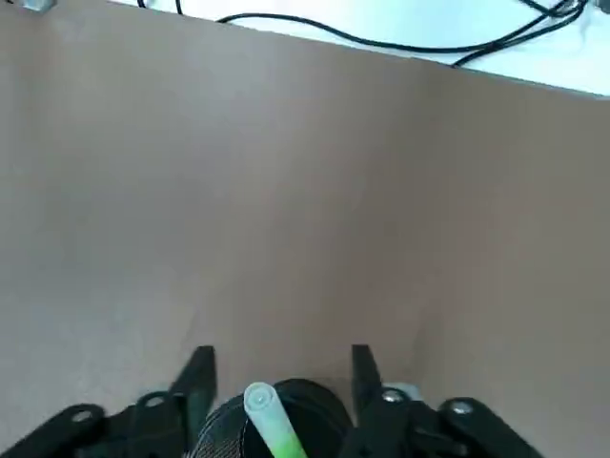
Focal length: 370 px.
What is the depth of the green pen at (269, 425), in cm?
17.4
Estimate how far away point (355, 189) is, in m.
0.314
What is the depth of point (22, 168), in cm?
35.9
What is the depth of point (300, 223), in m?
0.309
